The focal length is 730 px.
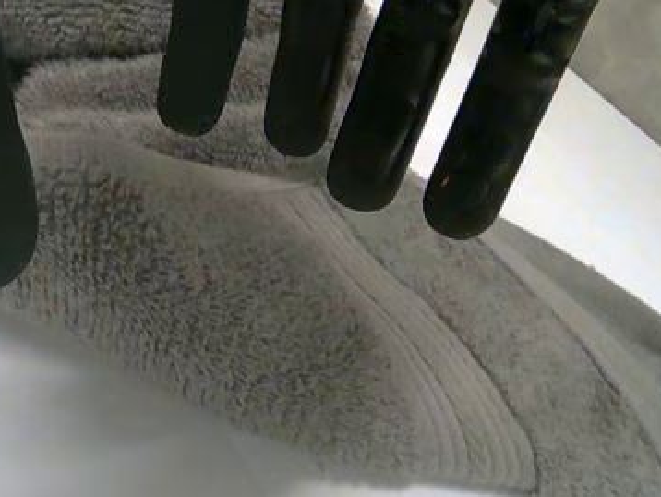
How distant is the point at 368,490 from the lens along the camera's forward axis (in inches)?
8.53

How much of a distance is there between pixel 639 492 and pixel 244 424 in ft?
0.515

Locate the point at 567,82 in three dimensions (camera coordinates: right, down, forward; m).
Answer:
(0.195, -0.138, 0.642)

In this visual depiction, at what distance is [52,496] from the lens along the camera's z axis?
161mm

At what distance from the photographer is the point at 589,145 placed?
1.821ft

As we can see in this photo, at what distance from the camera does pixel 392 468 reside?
0.746 ft

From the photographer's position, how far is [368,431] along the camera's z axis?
22.9 centimetres

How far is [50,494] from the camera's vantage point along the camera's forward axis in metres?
0.161

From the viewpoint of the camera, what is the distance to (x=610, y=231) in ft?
1.528

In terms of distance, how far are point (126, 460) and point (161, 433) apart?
1.3 cm

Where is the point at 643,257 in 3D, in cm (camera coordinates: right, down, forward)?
(18.4, 0.6, 46.4)

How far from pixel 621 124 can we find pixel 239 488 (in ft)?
1.746

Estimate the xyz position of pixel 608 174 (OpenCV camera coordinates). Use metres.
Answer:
(0.188, -0.051, 0.531)

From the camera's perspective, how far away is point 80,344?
0.195 m

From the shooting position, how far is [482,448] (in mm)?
246

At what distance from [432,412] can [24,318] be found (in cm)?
13.2
